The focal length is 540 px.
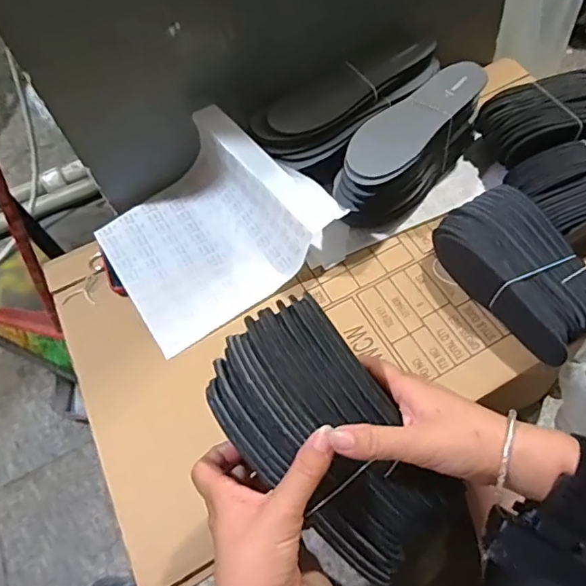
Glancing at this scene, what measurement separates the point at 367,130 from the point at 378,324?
0.758ft

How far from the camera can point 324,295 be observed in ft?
2.070

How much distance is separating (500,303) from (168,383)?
0.369m

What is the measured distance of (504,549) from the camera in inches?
13.30

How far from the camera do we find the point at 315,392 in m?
0.349

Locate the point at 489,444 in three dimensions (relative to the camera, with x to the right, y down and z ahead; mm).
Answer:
(121, 92, 318)

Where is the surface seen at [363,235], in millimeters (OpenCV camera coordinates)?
(92, -74, 669)

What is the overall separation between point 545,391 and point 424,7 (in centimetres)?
81.2

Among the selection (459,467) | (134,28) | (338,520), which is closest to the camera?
(459,467)

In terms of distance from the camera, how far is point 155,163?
0.703 m

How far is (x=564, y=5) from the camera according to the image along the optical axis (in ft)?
2.759

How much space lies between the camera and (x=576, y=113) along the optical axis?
25.15 inches

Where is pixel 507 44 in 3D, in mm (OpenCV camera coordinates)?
(381, -440, 896)

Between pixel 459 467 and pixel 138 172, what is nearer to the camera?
pixel 459 467

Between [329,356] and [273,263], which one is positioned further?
[273,263]

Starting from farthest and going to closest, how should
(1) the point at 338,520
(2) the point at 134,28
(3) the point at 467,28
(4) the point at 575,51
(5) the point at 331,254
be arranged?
1. (4) the point at 575,51
2. (3) the point at 467,28
3. (5) the point at 331,254
4. (2) the point at 134,28
5. (1) the point at 338,520

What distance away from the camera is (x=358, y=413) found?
351 mm

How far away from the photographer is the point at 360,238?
0.667m

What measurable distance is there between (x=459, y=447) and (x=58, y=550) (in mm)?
1053

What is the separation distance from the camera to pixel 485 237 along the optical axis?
559 millimetres

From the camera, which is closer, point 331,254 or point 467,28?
point 331,254

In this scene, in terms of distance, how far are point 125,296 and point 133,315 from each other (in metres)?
0.030

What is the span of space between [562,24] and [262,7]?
0.594 m
